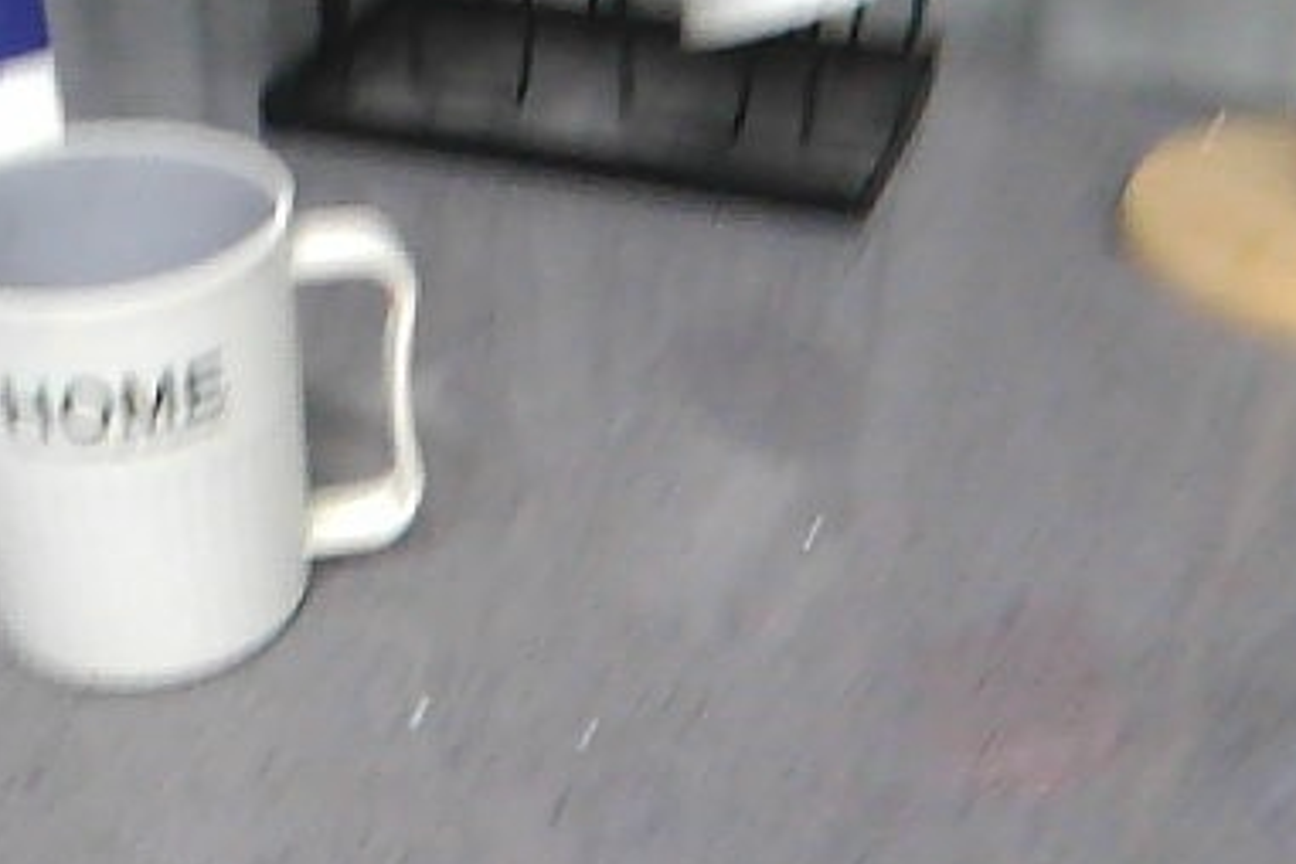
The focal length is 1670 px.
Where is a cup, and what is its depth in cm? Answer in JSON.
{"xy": [171, 369], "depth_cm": 34.7}
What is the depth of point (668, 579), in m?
0.429
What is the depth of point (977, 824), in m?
0.362
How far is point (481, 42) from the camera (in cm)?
66.4
